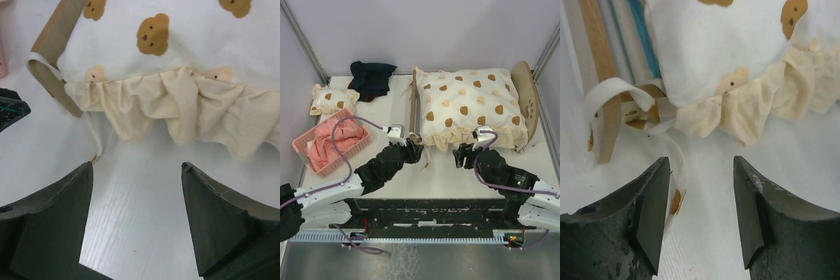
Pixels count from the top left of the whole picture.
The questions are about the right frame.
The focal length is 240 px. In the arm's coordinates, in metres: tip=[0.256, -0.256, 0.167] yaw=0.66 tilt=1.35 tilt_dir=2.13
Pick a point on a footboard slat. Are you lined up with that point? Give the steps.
Footboard slat: at (601, 62)
Going straight down, the gripper lands at: (647, 201)
Gap right in the image: about -0.067 m
Gap up in the image: about 0.059 m
Image right, in the arm's axes = (cos(yaw), sin(yaw)) = (cos(0.66), sin(0.66)) = (0.790, 0.613)
Image up, in the arm's axes = (-sin(yaw), cos(yaw)) = (-0.613, 0.790)
Move = gap right * image right + gap up * image up = -0.067 * (0.790, 0.613) + 0.059 * (-0.613, 0.790) = (-0.089, 0.006) m
New position = tip + move = (0.256, -0.256) + (-0.089, 0.006) = (0.167, -0.250) m
Length of the move = sqrt((-0.089)^2 + 0.006^2) = 0.089 m
Lined up (within 0.02 m)? 0.089 >= 0.02, so no
